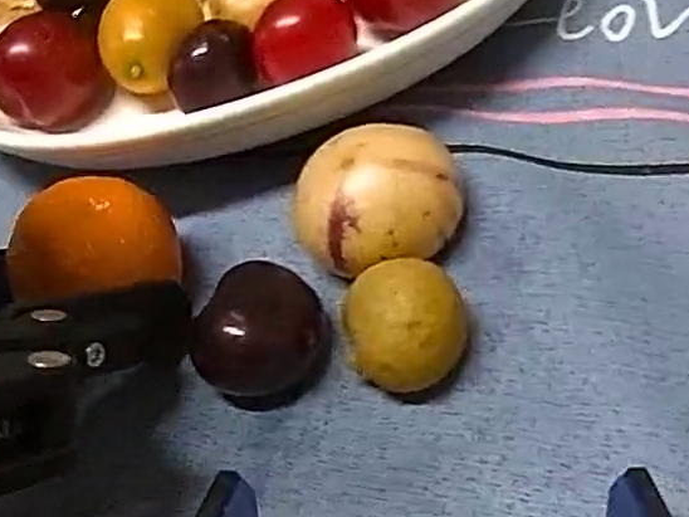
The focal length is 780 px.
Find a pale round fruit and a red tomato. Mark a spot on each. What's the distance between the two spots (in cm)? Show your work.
Pale round fruit: pixel (380, 194), depth ≈ 17.2 cm
Red tomato: pixel (303, 29), depth ≈ 21.0 cm
Difference across the image ≈ 5.9 cm
Depth difference = 21.0 - 17.2 = 3.8 cm
Total distance = sqrt(difference across the image^2 + depth difference^2) = sqrt(5.9^2 + 3.8^2) = 7.0 cm
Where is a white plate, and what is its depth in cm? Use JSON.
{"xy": [128, 137], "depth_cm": 18.5}
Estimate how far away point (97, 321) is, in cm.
14.7
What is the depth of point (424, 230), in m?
0.176
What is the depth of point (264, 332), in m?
0.159
